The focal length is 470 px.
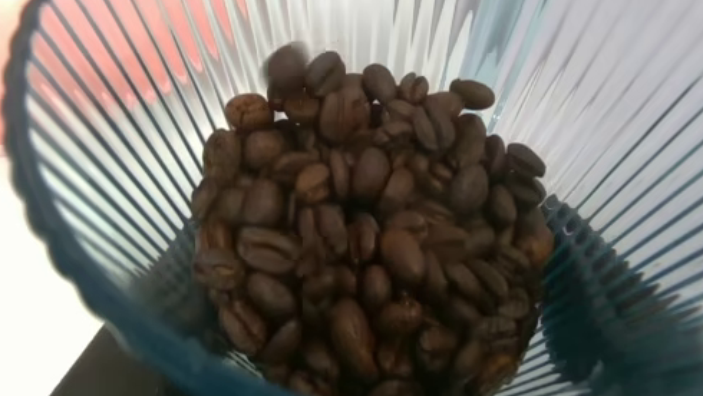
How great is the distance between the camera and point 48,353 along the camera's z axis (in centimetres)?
19.1

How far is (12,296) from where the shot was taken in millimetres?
181

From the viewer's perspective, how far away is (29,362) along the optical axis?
0.186 meters

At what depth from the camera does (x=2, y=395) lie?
0.179 metres

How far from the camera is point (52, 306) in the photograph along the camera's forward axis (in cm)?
19.1
